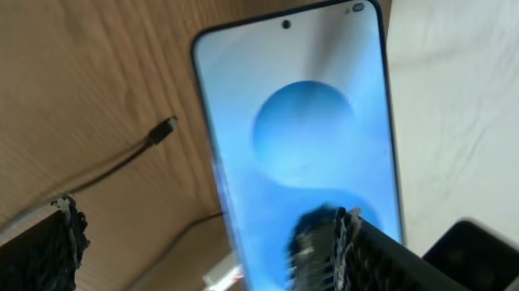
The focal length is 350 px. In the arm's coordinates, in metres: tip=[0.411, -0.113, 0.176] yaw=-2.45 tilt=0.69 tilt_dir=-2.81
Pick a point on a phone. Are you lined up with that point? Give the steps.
Phone: pixel (290, 64)
Where the gripper would land if it went straight down: (22, 8)
Error right in the picture ≈ 0.063 m
Error up in the picture ≈ 0.014 m (measured parallel to the ground, though from here the point appears below the landing spot)
Picture right, in the arm's axes = (cos(yaw), sin(yaw)) = (cos(-2.45), sin(-2.45)) = (-0.770, -0.638)
Picture up, in the arm's axes = (-sin(yaw), cos(yaw)) = (0.638, -0.770)
Move = error right × picture right + error up × picture up = 0.063 × (-0.770, -0.638) + 0.014 × (0.638, -0.770) = (-0.040, -0.051) m
Goal = tip + move = (0.411, -0.113) + (-0.040, -0.051) = (0.371, -0.164) m
Length of the move = √((-0.040)² + (-0.051)²) = 0.065 m
Lined up (within 0.02 m)? 0.065 ≥ 0.02, so no
